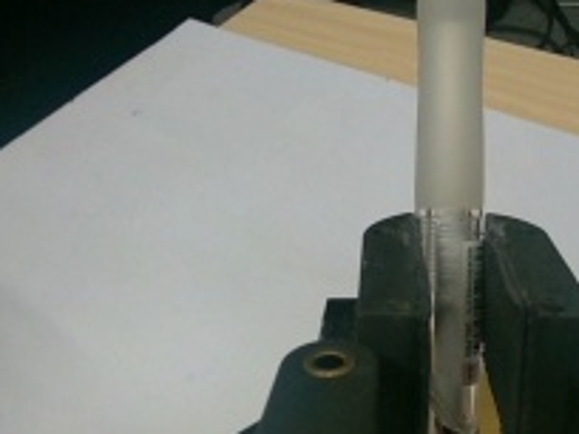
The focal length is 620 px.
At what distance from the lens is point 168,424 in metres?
0.279

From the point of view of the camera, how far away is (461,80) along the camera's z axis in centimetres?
9.4

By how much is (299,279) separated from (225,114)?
15.8cm

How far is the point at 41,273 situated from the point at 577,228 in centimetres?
28.9

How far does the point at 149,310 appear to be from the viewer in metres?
0.328

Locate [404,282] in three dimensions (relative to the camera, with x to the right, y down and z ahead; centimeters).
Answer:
(1.6, 0.9, 8.2)

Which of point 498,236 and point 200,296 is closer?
point 498,236

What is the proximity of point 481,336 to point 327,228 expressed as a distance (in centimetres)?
24.1

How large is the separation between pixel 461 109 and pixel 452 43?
0.034ft

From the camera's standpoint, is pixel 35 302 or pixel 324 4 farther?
pixel 324 4

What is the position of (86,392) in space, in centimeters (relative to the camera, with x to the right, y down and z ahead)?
(-9.2, 8.2, 30.3)

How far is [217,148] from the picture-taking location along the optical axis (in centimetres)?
40.4

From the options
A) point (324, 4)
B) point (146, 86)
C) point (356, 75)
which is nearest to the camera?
point (356, 75)

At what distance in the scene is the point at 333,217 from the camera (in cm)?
33.8

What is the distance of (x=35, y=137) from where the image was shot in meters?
0.462

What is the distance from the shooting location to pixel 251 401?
0.276m

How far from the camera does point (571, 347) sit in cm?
7.1

